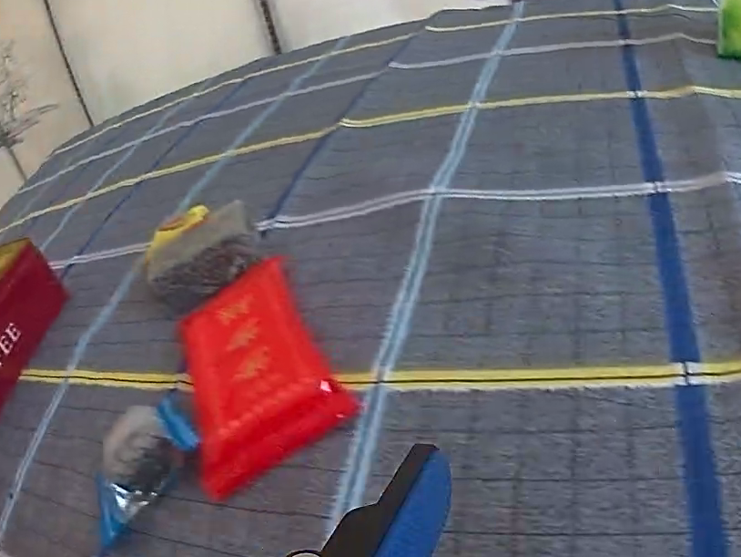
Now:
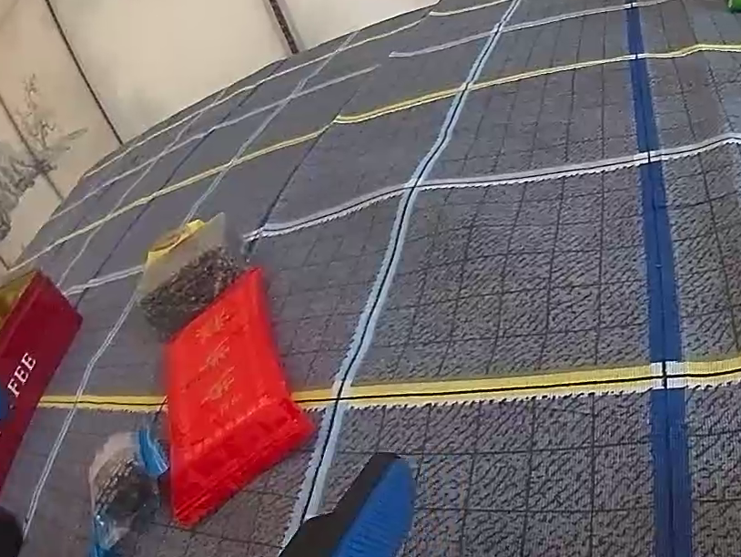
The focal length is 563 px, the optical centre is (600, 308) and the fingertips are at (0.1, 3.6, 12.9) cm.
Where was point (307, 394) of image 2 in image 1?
[347, 376]
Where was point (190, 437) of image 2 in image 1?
[223, 413]
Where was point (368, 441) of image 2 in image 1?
[414, 421]
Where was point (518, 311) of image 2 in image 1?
[550, 312]
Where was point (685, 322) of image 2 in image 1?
[699, 329]
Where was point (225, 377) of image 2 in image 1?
[258, 357]
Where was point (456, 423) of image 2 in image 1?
[502, 406]
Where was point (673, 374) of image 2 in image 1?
[693, 372]
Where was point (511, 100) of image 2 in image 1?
[520, 122]
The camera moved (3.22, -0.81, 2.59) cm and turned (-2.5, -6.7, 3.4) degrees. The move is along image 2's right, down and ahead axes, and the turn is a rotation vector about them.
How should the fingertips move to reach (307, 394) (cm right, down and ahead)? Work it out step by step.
In image 1: (347, 376)
Lens distortion: too large to triangulate
Depth ≈ 17.5 cm
Right of the camera ≈ -10.2 cm
Down from the camera ≈ 3.0 cm
From the fingertips = (right, down, depth) − fingertips = (-10.2, 3.0, 17.5) − (0.1, 3.6, 12.9) = (-10.3, -0.6, 4.6) cm
Would closing now pinch that exact spot? no
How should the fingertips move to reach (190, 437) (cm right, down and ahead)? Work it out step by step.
In image 1: (223, 413)
Lens distortion: too large to triangulate
Depth ≈ 15.3 cm
Right of the camera ≈ -14.2 cm
Down from the camera ≈ 4.4 cm
From the fingertips = (right, down, depth) − fingertips = (-14.2, 4.4, 15.3) − (0.1, 3.6, 12.9) = (-14.3, 0.8, 2.4) cm
Would closing now pinch that exact spot? no
